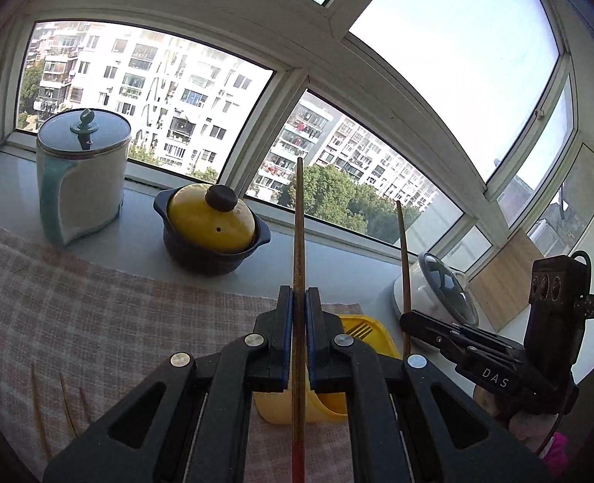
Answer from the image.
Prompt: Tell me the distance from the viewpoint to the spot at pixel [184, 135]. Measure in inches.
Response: 16.1 inches

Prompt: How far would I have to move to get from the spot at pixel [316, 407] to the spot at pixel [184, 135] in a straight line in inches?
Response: 19.5 inches

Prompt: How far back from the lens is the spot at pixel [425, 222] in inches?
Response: 31.8 inches

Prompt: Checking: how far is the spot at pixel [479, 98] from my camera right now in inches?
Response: 18.3 inches

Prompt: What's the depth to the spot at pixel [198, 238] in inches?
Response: 12.0 inches

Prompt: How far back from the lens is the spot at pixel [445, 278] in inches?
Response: 20.8 inches

